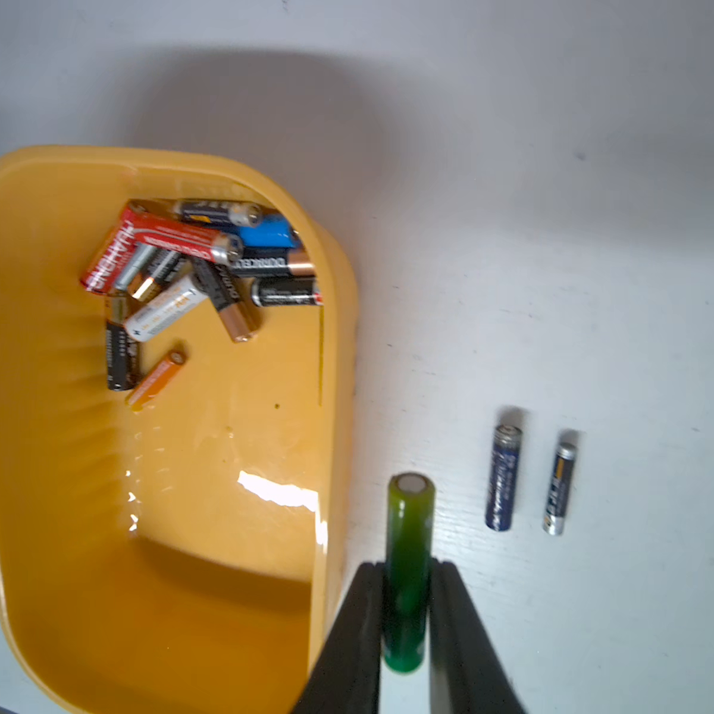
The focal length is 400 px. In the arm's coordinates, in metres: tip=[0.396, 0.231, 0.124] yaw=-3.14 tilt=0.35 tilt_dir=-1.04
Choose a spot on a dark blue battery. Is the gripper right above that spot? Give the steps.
Dark blue battery: pixel (509, 437)
Where the gripper would land: (401, 583)
Offset right in the image: about 0.032 m
Offset up in the image: about 0.000 m
Image right, in the arm's axes = (cos(yaw), sin(yaw)) = (cos(-3.14), sin(-3.14)) = (-1.000, -0.002)
Image up, in the arm's axes = (-sin(yaw), cos(yaw)) = (0.002, -1.000)
Move = offset right * image right + offset up * image up = 0.032 * (-1.000, -0.002) + 0.000 * (0.002, -1.000) = (-0.032, 0.000) m
Target = tip + move = (0.396, 0.231) + (-0.032, 0.000) = (0.364, 0.231) m
Distance to move = sqrt((-0.032)^2 + 0.000^2) = 0.032 m
Lined up (within 0.02 m)? 0.032 >= 0.02, so no
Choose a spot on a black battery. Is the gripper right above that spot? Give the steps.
Black battery: pixel (564, 452)
Where the gripper would land: (401, 583)
Offset right in the image: about 0.058 m
Offset up in the image: about -0.006 m, after correcting for the viewing angle (in raw pixels, the point is above the landing spot)
Image right, in the arm's axes = (cos(yaw), sin(yaw)) = (cos(-3.14), sin(-3.14)) = (-1.000, -0.002)
Image up, in the arm's axes = (-sin(yaw), cos(yaw)) = (0.002, -1.000)
Move = offset right * image right + offset up * image up = 0.058 * (-1.000, -0.002) + (-0.006) * (0.002, -1.000) = (-0.058, 0.006) m
Target = tip + move = (0.396, 0.231) + (-0.058, 0.006) = (0.338, 0.237) m
Distance to move = sqrt((-0.058)^2 + 0.006^2) = 0.058 m
Lined up (within 0.02 m)? 0.058 >= 0.02, so no
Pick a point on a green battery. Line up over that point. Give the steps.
Green battery: pixel (410, 487)
Where the gripper would land: (401, 583)
Offset right in the image: about 0.003 m
Offset up in the image: about 0.027 m
Image right, in the arm's axes = (cos(yaw), sin(yaw)) = (cos(-3.14), sin(-3.14)) = (-1.000, -0.002)
Image up, in the arm's axes = (-sin(yaw), cos(yaw)) = (0.002, -1.000)
Move = offset right * image right + offset up * image up = 0.003 * (-1.000, -0.002) + 0.027 * (0.002, -1.000) = (-0.003, -0.027) m
Target = tip + move = (0.396, 0.231) + (-0.003, -0.027) = (0.393, 0.204) m
Distance to move = sqrt((-0.003)^2 + (-0.027)^2) = 0.027 m
Lined up already (within 0.02 m)? 0.027 >= 0.02, so no
